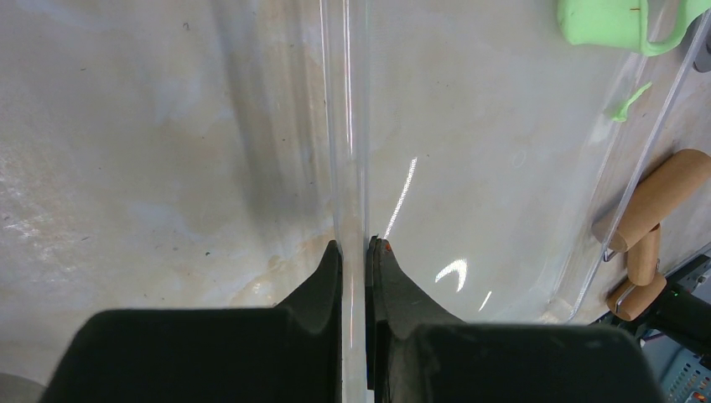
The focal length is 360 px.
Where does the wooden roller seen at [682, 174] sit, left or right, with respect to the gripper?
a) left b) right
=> b
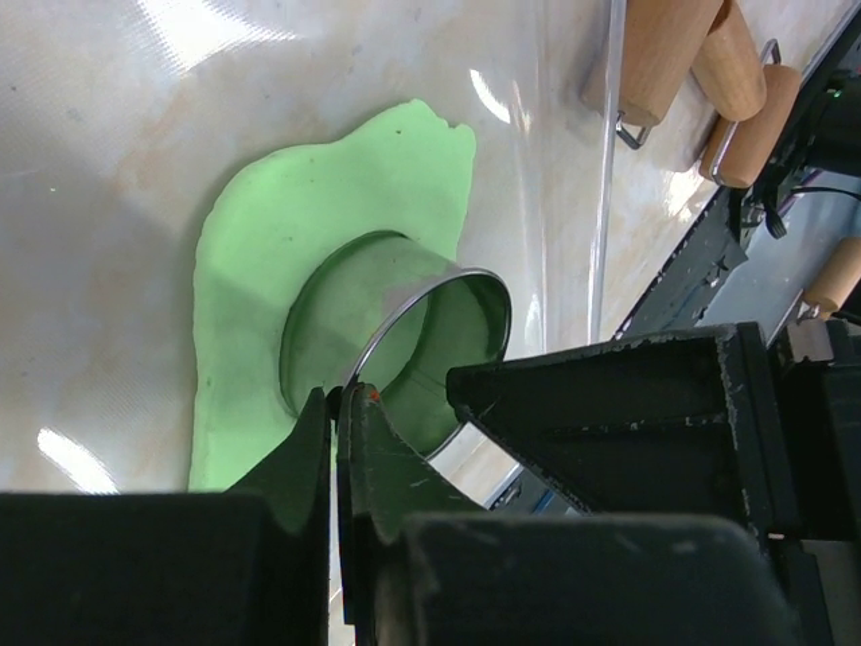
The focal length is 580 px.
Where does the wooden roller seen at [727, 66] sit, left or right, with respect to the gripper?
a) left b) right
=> b
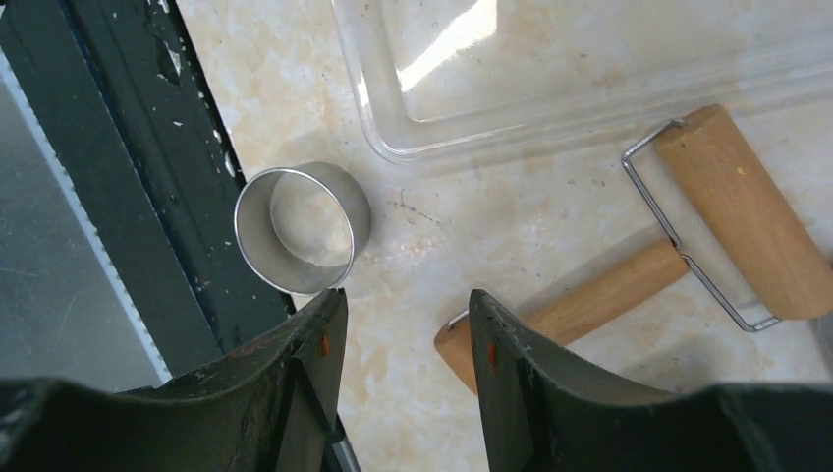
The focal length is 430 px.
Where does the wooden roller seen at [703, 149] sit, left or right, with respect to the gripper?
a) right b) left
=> a
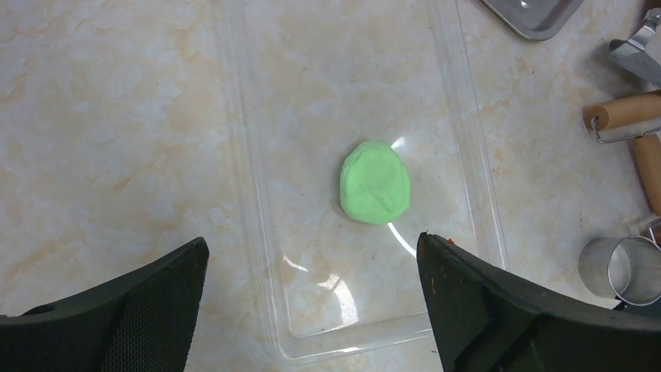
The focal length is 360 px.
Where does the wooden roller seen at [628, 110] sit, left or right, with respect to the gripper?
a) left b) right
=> b
